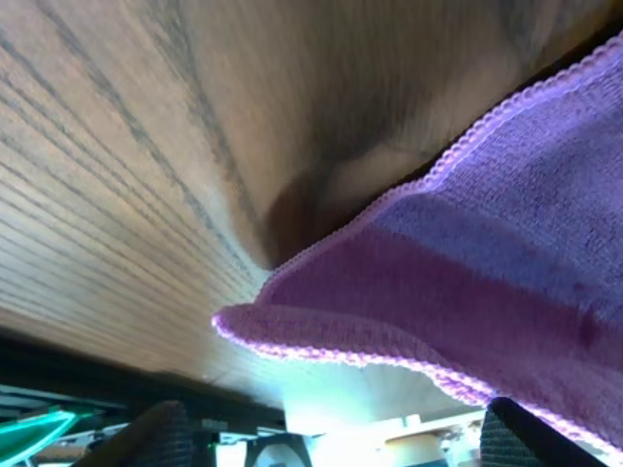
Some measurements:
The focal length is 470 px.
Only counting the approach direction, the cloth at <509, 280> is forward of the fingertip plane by 0.080 metres.
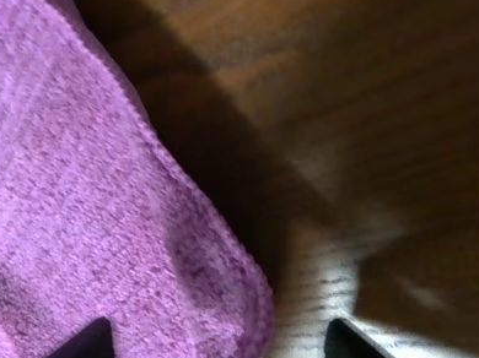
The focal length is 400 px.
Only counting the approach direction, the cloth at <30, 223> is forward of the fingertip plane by 0.074 metres.
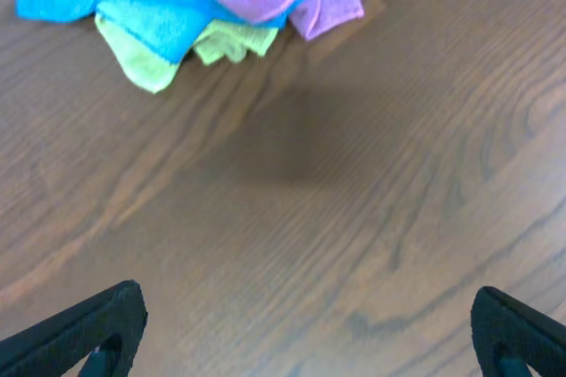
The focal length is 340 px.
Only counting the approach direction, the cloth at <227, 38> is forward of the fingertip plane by 0.249 metres.
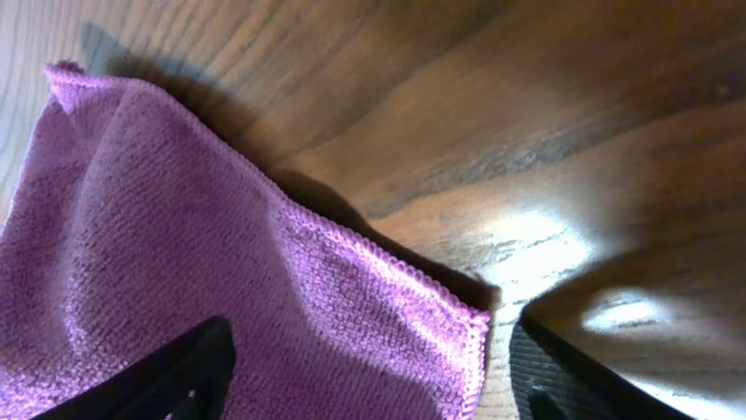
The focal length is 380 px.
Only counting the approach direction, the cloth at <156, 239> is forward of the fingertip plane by 0.026 metres.
